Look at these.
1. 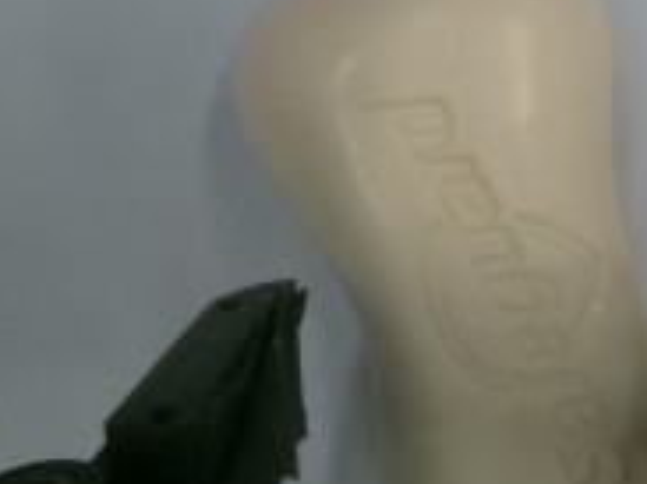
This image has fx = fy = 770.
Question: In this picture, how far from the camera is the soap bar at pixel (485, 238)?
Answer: The photo places the soap bar at pixel (485, 238) at a depth of 11.9 cm.

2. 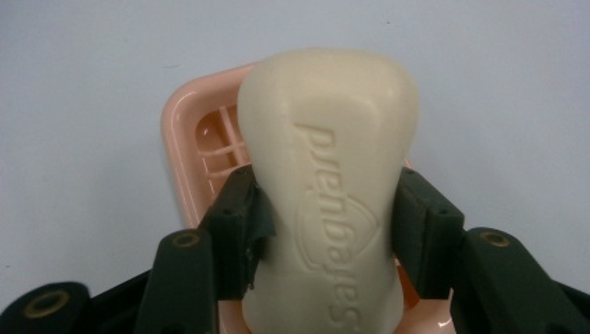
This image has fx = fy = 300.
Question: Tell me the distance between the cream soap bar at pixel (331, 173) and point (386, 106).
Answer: A string stretched from the cream soap bar at pixel (331, 173) to point (386, 106) would measure 2.2 cm.

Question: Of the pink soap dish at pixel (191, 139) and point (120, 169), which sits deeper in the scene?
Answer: Between the pink soap dish at pixel (191, 139) and point (120, 169), the more distant from the lens is point (120, 169).

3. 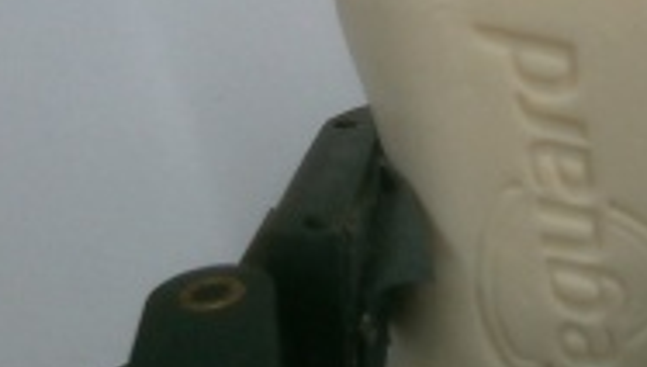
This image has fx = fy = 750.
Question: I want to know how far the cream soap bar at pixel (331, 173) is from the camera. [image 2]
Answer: Judging by eye, the cream soap bar at pixel (331, 173) is 7.8 cm from the camera.

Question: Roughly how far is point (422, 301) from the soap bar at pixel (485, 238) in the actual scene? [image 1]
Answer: distance from point (422, 301) to the soap bar at pixel (485, 238) is roughly 1.4 cm

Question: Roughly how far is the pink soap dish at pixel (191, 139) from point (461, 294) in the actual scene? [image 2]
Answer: The Euclidean distance from the pink soap dish at pixel (191, 139) to point (461, 294) measures 10.1 cm.

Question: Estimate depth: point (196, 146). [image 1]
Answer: Looking through the camera, point (196, 146) is about 13.4 cm away.

